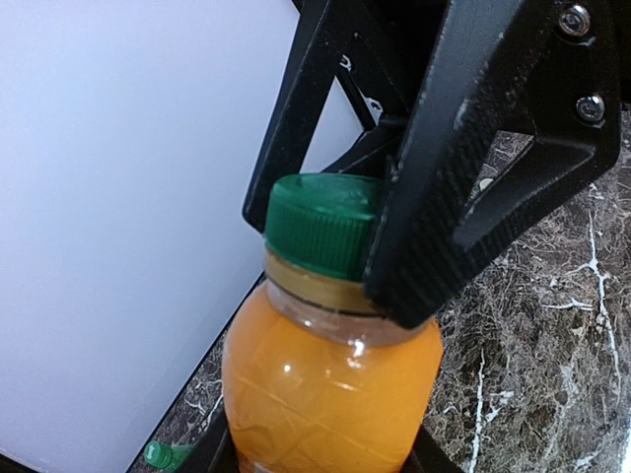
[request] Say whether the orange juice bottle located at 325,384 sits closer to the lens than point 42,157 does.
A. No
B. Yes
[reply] B
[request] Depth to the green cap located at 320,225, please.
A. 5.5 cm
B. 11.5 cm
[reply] A
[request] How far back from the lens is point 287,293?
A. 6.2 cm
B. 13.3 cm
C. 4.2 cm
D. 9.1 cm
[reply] A
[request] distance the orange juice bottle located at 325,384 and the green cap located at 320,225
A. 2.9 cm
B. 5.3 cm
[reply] A
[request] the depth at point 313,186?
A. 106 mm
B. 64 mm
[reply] B
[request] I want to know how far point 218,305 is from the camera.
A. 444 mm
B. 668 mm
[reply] B
